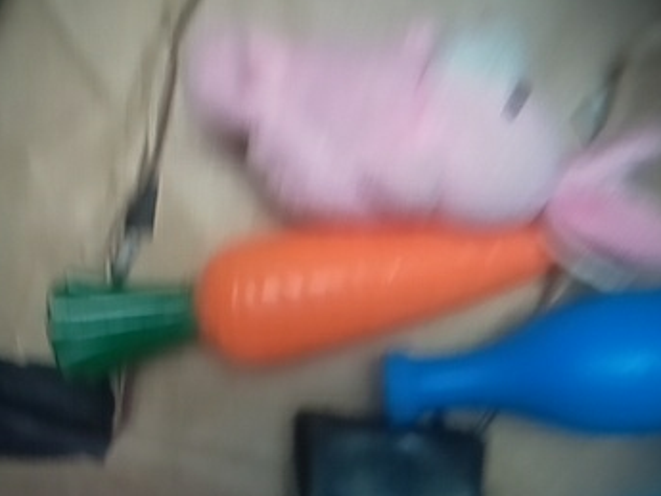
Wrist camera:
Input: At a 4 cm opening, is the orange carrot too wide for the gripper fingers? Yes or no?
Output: No.
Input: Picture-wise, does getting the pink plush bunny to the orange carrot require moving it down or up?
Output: Down.
